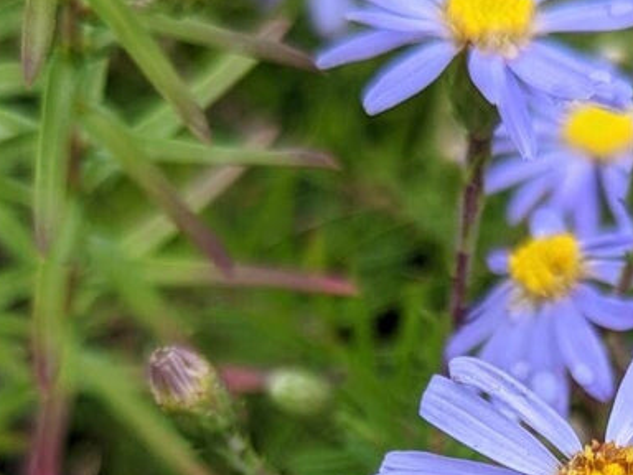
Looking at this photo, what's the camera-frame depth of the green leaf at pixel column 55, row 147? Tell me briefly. 162 mm from the camera.
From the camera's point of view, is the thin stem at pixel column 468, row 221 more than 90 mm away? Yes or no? Yes.
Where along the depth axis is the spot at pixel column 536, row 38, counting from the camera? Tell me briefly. It's roughly 169 mm from the lens.
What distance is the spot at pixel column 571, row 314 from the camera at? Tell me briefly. About 178 mm.
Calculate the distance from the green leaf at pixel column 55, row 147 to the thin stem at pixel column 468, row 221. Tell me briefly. It comes to 34 mm.
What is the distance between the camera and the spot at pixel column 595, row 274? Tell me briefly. It's 182 mm away.
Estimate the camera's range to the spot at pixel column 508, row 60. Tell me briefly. I'd say 163 mm.
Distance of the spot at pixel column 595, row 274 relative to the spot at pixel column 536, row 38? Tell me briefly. The distance is about 24 mm.
